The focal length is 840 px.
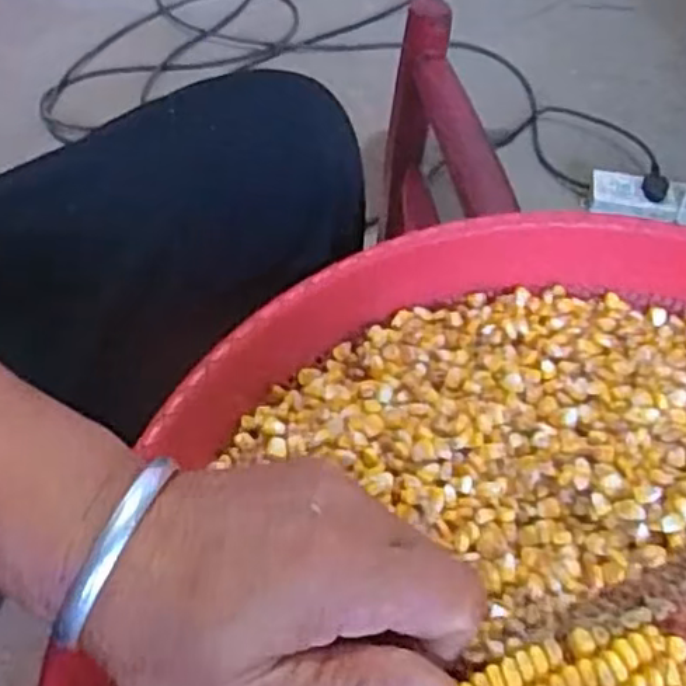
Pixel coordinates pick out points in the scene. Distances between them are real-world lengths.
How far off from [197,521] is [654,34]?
1244 mm

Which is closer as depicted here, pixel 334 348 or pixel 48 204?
pixel 48 204

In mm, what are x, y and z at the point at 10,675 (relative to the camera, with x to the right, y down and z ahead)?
(-276, 271, 747)

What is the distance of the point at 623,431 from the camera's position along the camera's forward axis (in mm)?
422

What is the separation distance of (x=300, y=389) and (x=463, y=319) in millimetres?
102

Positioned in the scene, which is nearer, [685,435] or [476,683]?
[476,683]

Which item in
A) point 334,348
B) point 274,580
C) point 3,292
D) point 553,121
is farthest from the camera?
point 553,121

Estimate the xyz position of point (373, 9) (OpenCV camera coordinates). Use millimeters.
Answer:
(49, -534, 1281)

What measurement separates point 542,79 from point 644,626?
1.08 metres

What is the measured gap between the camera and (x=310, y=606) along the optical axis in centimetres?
24.4

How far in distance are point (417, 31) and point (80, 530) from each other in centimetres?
49.3

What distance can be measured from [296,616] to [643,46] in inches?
48.13

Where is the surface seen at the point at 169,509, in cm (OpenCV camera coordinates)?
(-5.4, 5.0, 27.0)

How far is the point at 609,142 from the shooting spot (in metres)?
1.11

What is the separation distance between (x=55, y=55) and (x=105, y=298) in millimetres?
963

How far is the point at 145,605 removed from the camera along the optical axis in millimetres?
255

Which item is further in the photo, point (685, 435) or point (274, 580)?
point (685, 435)

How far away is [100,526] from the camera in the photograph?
267 millimetres

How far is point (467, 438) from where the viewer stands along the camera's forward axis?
0.42m

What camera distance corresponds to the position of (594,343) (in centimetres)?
46.6

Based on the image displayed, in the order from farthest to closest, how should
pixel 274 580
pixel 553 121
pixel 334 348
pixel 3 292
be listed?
pixel 553 121, pixel 334 348, pixel 3 292, pixel 274 580

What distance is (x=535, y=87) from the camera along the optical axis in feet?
3.98

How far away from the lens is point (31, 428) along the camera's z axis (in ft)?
0.91
